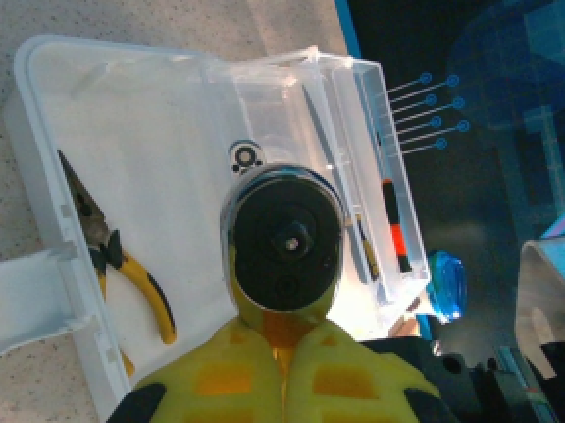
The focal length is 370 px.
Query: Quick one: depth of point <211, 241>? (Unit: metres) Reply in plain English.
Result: I'd say 0.342 metres.
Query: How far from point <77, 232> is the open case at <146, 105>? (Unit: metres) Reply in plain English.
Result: Roughly 0.154 metres.
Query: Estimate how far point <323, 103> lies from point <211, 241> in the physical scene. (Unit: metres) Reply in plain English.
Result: approx 0.159 metres
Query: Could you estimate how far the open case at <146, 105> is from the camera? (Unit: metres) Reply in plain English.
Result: The open case at <146, 105> sits about 0.308 metres away.
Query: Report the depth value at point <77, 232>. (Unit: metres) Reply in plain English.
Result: The camera is 0.191 metres from point <77, 232>.
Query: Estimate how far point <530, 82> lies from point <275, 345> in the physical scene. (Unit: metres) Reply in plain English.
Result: Looks like 0.608 metres.
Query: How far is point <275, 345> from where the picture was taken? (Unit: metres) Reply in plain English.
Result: The camera is 0.079 metres from point <275, 345>.
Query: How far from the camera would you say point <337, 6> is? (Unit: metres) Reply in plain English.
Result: Approximately 0.601 metres.
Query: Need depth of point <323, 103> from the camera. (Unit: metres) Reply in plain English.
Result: I'd estimate 0.285 metres.
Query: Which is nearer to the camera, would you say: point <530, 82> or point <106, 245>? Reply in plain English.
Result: That would be point <106, 245>.
